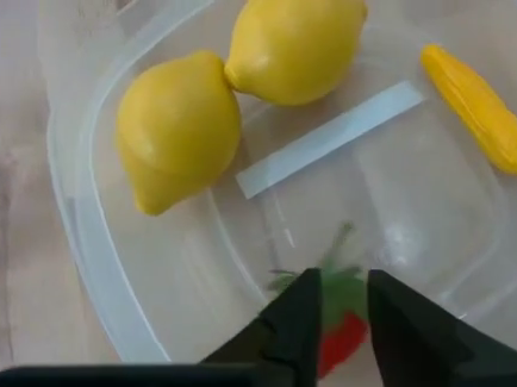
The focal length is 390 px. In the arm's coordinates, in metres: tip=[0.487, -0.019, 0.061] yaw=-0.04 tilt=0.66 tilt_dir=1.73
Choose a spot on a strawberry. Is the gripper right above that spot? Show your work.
Strawberry: at (336, 339)
Spot straight below the gripper: (353, 299)
Offset right in the image ≈ -0.006 m
Offset up in the image ≈ -0.014 m
Image right, in the arm's axes = (cos(yaw), sin(yaw)) = (cos(-0.04), sin(-0.04)) = (0.999, -0.040)
Image up, in the arm's axes = (-sin(yaw), cos(yaw)) = (0.040, 0.999)
Move = offset right * image right + offset up * image up = -0.006 * (0.999, -0.040) + (-0.014) * (0.040, 0.999) = (-0.007, -0.014) m
Goal = tip + move = (0.487, -0.019) + (-0.007, -0.014) = (0.480, -0.033) m
Distance to move = sqrt((-0.007)^2 + (-0.014)^2) = 0.016 m
Lined up (within 0.02 m)? 0.016 < 0.02, so yes
